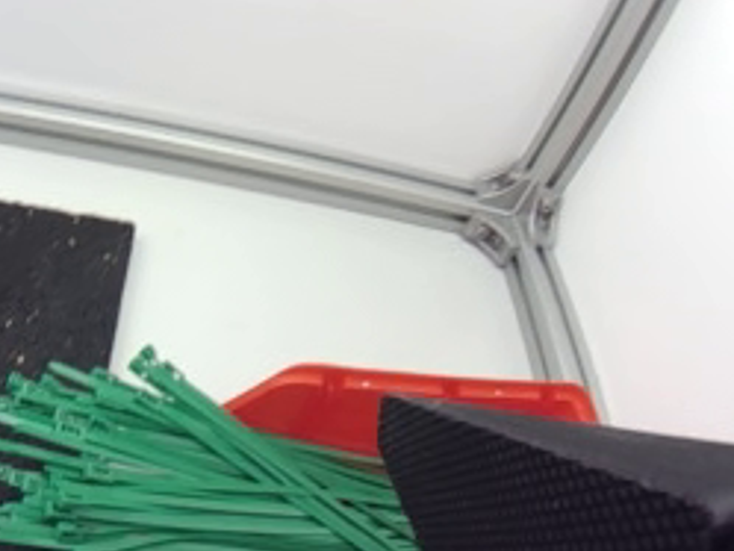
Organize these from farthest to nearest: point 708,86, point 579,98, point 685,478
point 579,98 → point 708,86 → point 685,478

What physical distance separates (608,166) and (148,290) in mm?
408

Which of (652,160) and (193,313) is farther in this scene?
(652,160)

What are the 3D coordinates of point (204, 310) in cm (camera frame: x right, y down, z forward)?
(-11.9, 2.7, 48.5)

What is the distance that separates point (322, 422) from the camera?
0.365m

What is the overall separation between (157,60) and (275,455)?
1.182ft

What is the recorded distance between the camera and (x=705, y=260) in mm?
449

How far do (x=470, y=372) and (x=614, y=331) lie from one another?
0.128 metres

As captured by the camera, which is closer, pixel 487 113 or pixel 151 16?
pixel 151 16

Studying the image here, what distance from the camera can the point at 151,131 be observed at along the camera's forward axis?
54.5 cm

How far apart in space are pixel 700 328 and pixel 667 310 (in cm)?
3.9

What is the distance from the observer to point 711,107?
453 mm

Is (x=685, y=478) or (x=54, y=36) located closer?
(x=685, y=478)

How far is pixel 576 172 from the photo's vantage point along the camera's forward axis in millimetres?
617

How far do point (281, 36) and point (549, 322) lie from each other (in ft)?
1.103

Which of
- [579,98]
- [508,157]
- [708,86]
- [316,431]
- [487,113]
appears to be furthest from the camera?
[508,157]

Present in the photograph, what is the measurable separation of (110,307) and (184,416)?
0.148 m

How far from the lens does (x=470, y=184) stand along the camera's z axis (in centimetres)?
66.3

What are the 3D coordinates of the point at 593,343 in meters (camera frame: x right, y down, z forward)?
(0.200, 0.059, 0.559)

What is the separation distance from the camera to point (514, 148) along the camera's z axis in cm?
65.0

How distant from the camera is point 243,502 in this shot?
1.076 feet

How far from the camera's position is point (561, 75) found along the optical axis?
592mm

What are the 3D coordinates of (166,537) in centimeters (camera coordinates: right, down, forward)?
(-8.8, 12.6, 28.9)
